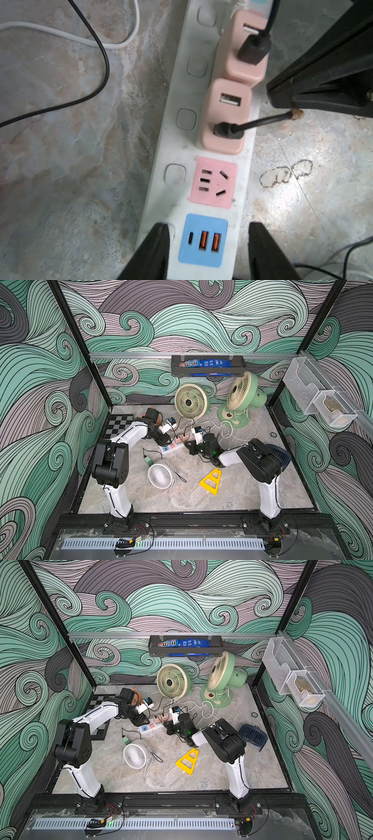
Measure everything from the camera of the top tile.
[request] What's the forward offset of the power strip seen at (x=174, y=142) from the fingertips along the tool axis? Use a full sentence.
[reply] The gripper's remaining advance to be level with the power strip seen at (x=174, y=142) is 6.1 centimetres.
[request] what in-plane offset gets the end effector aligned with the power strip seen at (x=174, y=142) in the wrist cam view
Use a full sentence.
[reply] The planar move that aligns the end effector with the power strip seen at (x=174, y=142) is 2.7 centimetres to the left and 1.2 centimetres up.
